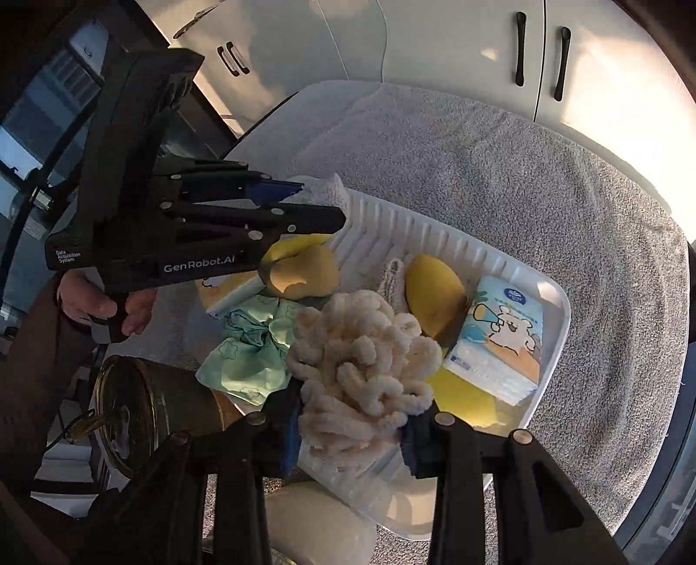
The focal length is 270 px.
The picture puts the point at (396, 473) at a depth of 6.2 inches.
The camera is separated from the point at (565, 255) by 6.8 inches.
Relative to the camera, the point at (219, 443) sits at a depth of 2.7 inches.
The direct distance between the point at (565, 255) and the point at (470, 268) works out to 3.9 inches.
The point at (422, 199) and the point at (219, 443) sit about 9.4 inches from each other.
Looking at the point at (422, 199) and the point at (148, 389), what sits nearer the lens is the point at (148, 389).
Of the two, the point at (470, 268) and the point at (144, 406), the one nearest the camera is the point at (144, 406).
